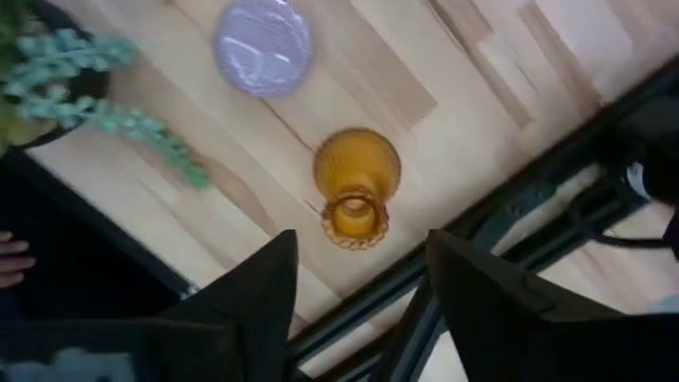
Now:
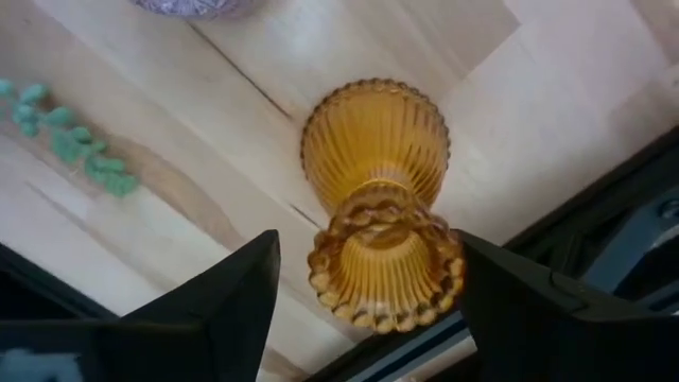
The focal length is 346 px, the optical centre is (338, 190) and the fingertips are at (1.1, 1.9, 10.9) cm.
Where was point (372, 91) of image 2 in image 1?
[356, 136]
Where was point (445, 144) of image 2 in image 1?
[396, 167]
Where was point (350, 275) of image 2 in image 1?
[339, 226]
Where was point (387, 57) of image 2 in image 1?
[366, 117]
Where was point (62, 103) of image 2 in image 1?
[173, 134]
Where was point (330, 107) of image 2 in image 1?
[332, 143]
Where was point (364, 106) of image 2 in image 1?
[351, 144]
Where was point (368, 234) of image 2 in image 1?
[348, 209]
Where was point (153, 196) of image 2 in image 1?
[218, 192]
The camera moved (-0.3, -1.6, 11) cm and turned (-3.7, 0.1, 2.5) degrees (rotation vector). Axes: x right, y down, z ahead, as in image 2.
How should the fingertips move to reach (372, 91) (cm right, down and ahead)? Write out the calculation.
Same point in image 1: (356, 136)
Lens distortion: small
Without the rotation = (356, 136) rotated by (3.7, -0.1, -2.5) degrees = (353, 112)
Parallax in y = 112 - 91 = 21 px
Pixels from centre = 112 - 190 = -78 px
Depth = (focal length * move down - pixels from centre * move ahead) / parallax = (346 * (-1.6) - (-78) * 11) / 21 = (-553.6 - (-858)) / 21 = 304.4 / 21 = 14.5 cm
Right of the camera = (x - centre x) * depth / focal length = (372 - 338) * 14.5 / 346 = 1.4 cm
Down from the camera = (y - centre y) * depth / focal length = (91 - 190) * 14.5 / 346 = -4.1 cm
From the fingertips = (right, down, depth) - fingertips = (1.4, -4.1, 14.5) - (1.1, 1.9, 10.9) = (0.3, -6.0, 3.6) cm
If I closed now, would that point be between the fingertips? no
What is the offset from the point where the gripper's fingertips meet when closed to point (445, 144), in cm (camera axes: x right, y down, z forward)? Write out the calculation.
Same point in image 1: (396, 167)
Lens distortion: small
Without the rotation = (396, 167) rotated by (3.7, -0.1, -2.5) degrees = (394, 142)
Parallax in x = 394 - 445 = -51 px
Pixels from centre = 394 - 338 = 56 px
Depth = (focal length * move right - pixels from centre * move ahead) / parallax = (346 * (-0.3) - 56 * 11) / (-51) = (-103.8 - 616) / (-51) = -719.8 / (-51) = 14.1 cm
Right of the camera = (x - centre x) * depth / focal length = (445 - 338) * 14.1 / 346 = 4.4 cm
Down from the camera = (y - centre y) * depth / focal length = (144 - 190) * 14.1 / 346 = -1.9 cm
From the fingertips = (right, down, depth) - fingertips = (4.4, -1.9, 14.1) - (1.1, 1.9, 10.9) = (3.3, -3.8, 3.2) cm
If I closed now, would that point be between the fingertips? no
